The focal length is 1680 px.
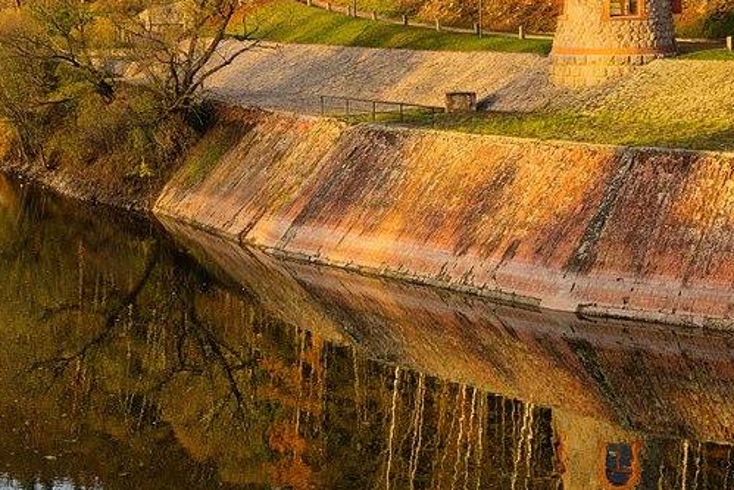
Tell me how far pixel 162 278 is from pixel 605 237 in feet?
52.7

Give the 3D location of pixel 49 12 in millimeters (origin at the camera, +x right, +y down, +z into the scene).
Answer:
(-13369, -9781, 70517)

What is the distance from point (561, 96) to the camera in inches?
2317

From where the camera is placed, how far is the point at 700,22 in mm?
65231

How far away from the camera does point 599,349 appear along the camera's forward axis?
44103 millimetres

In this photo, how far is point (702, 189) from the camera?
47.4 metres

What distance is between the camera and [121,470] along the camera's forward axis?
1463 inches

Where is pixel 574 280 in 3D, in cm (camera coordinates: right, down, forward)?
(586, 100, 4779)

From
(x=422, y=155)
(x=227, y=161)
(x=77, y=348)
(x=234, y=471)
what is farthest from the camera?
(x=227, y=161)

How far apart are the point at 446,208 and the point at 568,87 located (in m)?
8.24

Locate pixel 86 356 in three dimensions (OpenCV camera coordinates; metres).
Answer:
(-7.86, 3.13, 46.88)

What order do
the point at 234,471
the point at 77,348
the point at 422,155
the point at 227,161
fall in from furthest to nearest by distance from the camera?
the point at 227,161 → the point at 422,155 → the point at 77,348 → the point at 234,471

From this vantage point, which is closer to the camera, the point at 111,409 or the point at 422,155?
the point at 111,409

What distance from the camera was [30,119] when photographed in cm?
7695

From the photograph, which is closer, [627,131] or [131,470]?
[131,470]

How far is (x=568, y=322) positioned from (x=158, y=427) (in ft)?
41.0

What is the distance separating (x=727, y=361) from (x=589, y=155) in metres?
10.8

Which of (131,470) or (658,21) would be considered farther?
(658,21)

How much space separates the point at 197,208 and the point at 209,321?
16.3 metres

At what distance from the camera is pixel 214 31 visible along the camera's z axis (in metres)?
79.1

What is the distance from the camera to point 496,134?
5540 cm

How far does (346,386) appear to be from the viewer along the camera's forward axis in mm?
42656

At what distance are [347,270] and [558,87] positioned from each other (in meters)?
10.7
